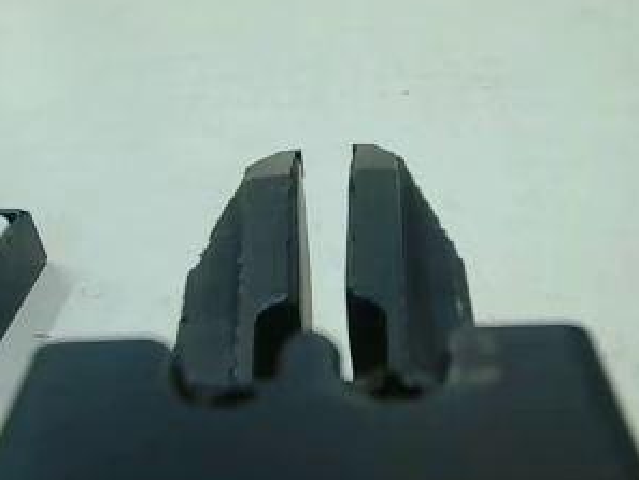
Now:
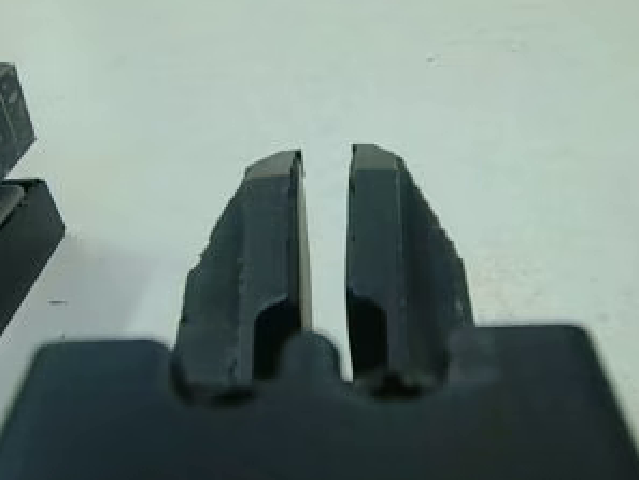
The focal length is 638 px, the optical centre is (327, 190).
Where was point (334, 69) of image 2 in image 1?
[312, 97]
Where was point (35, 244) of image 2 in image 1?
[17, 276]
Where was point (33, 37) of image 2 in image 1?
[7, 44]
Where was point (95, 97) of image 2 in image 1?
[73, 115]
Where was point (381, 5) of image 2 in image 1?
[358, 30]
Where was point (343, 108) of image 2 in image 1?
[321, 139]
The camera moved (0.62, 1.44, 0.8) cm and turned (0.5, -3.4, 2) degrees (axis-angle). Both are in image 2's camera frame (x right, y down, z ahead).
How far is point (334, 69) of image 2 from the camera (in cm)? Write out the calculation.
Match in image 1: (312, 97)
Lens distortion: small
Without the rotation = (312, 97) rotated by (-0.5, 3.4, -2) degrees = (347, 103)
Disparity in y = 103 - 69 = 34 px
Pixels from centre = 103 - 190 = -87 px
Depth = (focal length × move down - pixels from centre × move ahead) / disparity = (638 × 1.44 - (-87) × 0.8) / 34 = (918.72 - (-69.6)) / 34 = 988.32 / 34 = 29.1 cm
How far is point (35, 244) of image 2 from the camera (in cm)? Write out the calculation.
Match in image 1: (17, 276)
Lens distortion: small
Without the rotation = (17, 276) rotated by (-0.5, 3.4, -2) degrees = (65, 289)
Disparity in y = 289 - 244 = 45 px
Pixels from centre = 289 - 190 = 99 px
Depth = (focal length × move down - pixels from centre × move ahead) / disparity = (638 × 1.44 - 99 × 0.8) / 45 = (918.72 - 79.2) / 45 = 839.52 / 45 = 18.7 cm
